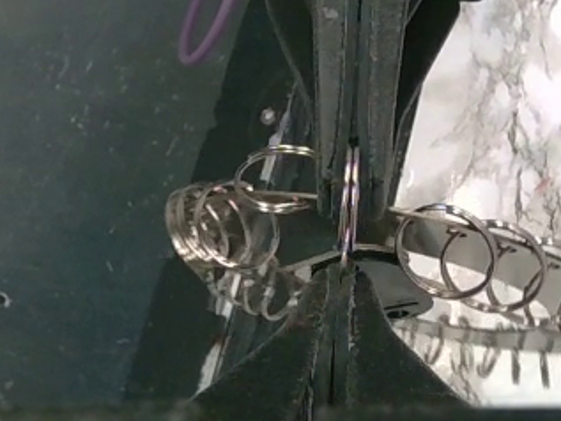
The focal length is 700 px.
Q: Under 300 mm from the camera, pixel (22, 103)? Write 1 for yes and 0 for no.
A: 0
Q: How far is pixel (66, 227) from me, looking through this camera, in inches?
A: 21.6 in
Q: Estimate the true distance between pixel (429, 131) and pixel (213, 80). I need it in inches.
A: 7.1 in
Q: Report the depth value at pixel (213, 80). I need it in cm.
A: 54.2 cm
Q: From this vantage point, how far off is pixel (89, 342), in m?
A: 0.499 m
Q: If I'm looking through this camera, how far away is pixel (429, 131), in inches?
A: 17.7 in
